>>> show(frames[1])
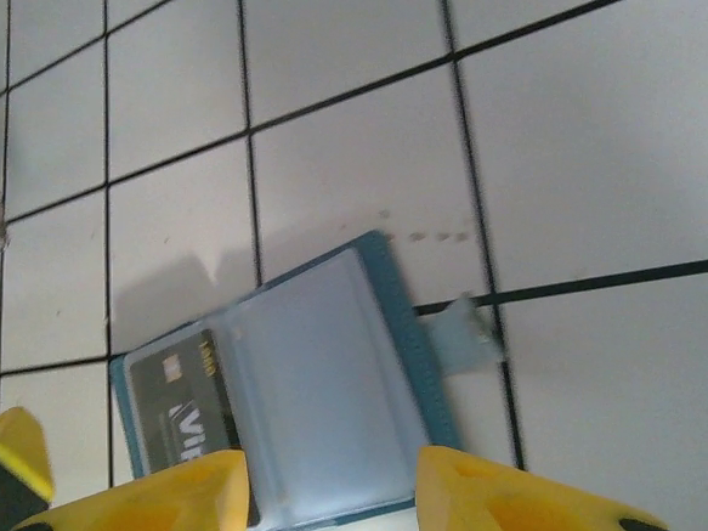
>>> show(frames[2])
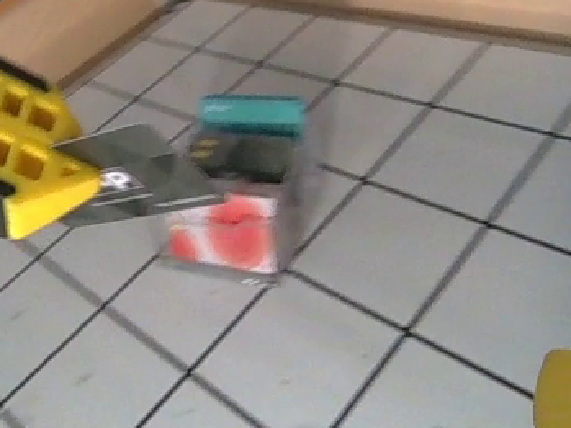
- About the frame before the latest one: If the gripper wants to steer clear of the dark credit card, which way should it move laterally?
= right
